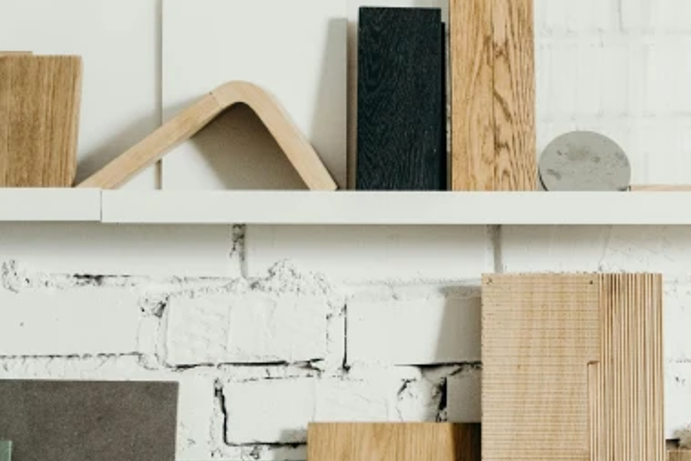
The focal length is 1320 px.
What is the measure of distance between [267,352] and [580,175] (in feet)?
1.23

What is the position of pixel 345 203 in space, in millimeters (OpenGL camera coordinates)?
(0, 26, -1273)

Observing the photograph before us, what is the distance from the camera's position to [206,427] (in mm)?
1386

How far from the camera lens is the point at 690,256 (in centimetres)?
136

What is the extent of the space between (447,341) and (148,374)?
31cm

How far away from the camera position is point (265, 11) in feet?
4.58

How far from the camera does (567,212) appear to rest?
125 centimetres

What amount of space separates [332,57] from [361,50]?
75mm

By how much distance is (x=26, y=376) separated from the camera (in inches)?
55.3

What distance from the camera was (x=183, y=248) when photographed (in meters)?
1.41

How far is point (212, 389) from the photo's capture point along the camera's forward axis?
1.39 metres

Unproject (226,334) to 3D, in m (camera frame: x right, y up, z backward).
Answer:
(-0.12, -0.11, -1.40)

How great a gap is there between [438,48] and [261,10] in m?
0.20

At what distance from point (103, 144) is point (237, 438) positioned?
338mm

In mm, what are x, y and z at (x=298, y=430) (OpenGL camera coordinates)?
(-48, -207, -1378)

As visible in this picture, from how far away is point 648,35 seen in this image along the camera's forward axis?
1.38 metres

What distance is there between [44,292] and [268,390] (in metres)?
0.26

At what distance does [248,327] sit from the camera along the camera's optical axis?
54.9 inches
